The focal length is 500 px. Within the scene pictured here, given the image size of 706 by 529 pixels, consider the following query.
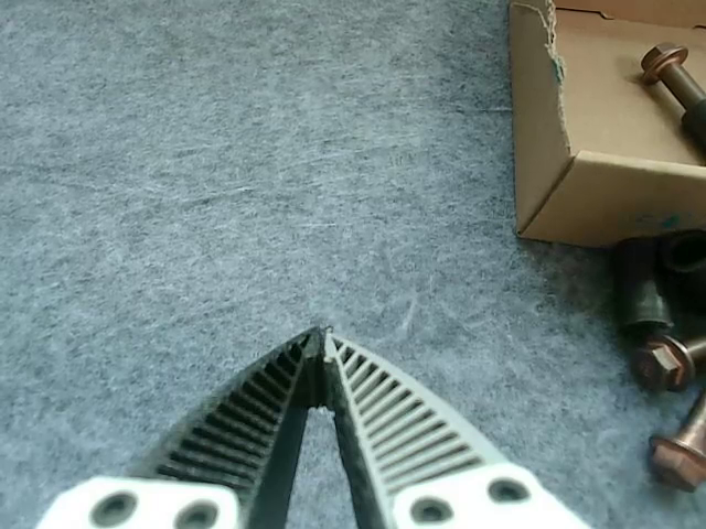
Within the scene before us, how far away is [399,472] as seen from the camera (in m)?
0.08

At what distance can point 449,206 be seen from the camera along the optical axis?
0.692 ft

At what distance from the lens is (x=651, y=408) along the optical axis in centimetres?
17.7

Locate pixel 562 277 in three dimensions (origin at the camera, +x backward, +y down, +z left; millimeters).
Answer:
(-198, 5, -83)

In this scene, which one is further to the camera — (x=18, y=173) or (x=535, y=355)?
(x=18, y=173)

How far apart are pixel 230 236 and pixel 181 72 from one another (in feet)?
0.31

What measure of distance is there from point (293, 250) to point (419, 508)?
5.35 inches

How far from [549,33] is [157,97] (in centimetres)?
16.9

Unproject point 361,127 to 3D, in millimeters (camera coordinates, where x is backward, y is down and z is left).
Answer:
(-228, -63, -4)

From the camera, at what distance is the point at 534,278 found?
197mm

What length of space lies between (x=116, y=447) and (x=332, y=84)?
7.00 inches

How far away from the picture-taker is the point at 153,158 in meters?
0.21

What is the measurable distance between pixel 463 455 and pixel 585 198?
122mm

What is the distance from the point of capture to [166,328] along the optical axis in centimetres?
18.1

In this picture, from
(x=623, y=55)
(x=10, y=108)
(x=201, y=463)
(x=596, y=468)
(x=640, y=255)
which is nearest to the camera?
(x=201, y=463)

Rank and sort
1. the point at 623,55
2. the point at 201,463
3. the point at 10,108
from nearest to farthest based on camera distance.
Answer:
1. the point at 201,463
2. the point at 10,108
3. the point at 623,55

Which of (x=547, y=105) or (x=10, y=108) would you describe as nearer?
(x=547, y=105)

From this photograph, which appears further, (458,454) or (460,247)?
(460,247)

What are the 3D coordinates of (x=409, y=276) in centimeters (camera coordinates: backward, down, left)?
(-19.5, 0.4, -2.2)

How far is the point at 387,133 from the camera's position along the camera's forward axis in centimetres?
22.7

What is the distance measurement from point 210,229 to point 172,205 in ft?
0.07

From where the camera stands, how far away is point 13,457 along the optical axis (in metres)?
0.16

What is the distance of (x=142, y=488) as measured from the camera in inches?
2.90
